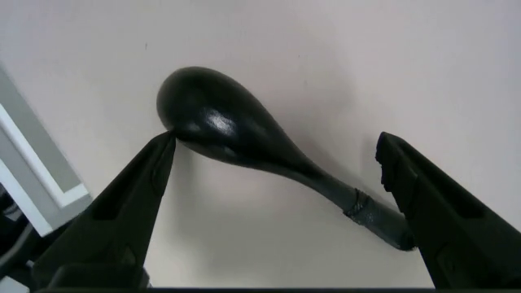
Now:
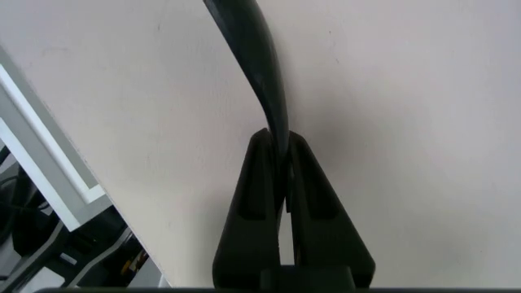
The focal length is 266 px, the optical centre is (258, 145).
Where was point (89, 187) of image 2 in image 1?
[65, 191]
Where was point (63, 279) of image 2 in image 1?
[28, 289]
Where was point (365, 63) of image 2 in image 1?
[328, 87]
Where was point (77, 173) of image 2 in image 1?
[52, 177]
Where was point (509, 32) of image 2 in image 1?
[446, 66]
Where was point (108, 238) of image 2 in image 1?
hidden
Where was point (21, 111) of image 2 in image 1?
out of view
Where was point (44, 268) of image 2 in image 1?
[7, 278]
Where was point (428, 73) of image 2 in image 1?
[381, 97]
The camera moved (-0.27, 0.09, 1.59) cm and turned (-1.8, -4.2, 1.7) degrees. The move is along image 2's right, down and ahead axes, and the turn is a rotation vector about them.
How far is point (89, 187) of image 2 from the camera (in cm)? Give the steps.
Same point in image 1: (65, 191)
Lens distortion: small
Without the rotation = (65, 191) rotated by (1.8, 4.2, -1.7) degrees = (95, 186)
Disparity in x = 95 - 89 = 6 px, too small to triangulate
Depth by eye ≈ 40.0 cm
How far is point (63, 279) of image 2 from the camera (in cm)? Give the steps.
Same point in image 1: (28, 289)
Lens distortion: small
Without the rotation = (28, 289) rotated by (1.8, 4.2, -1.7) degrees = (67, 277)
Disparity in x = 67 - 63 = 4 px, too small to triangulate
Depth by eye ≈ 64.7 cm
